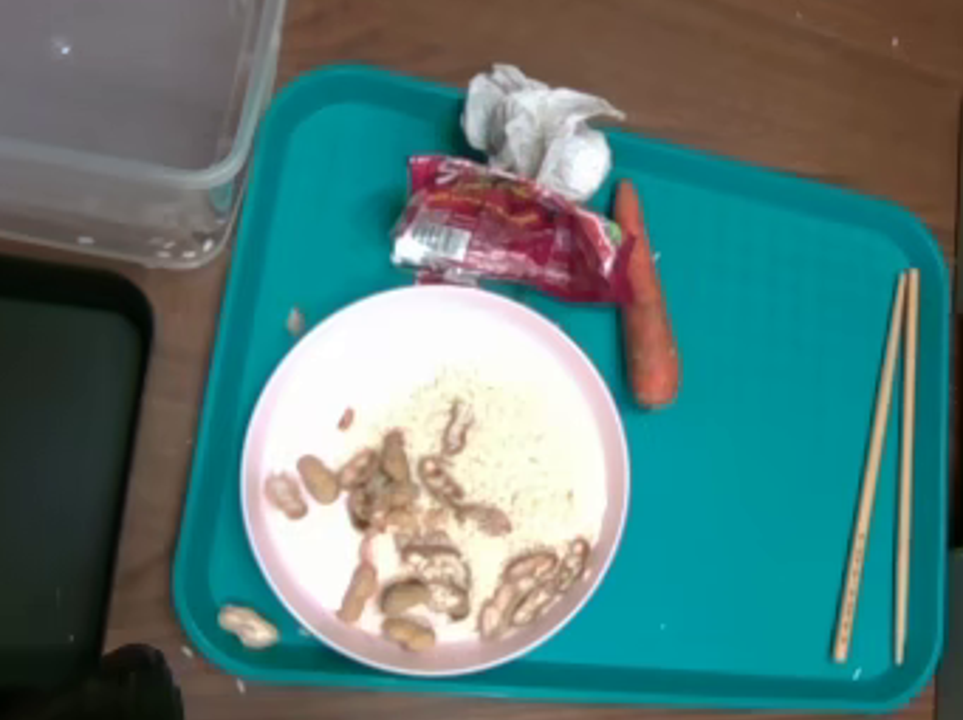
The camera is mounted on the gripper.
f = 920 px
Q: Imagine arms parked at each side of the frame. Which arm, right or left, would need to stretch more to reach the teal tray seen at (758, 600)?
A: Left
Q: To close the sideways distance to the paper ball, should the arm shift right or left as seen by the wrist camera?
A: Left
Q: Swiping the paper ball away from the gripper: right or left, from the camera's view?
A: Left
